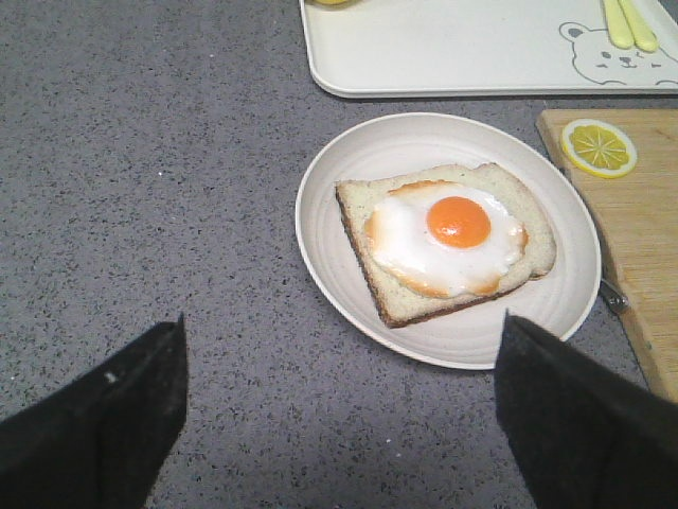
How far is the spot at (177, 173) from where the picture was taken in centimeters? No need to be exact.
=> 37 centimeters.
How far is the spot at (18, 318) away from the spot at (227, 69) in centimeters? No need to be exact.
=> 25 centimeters.
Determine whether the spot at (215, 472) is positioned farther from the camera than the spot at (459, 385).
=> No.
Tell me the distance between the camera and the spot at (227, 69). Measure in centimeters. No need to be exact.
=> 44 centimeters.
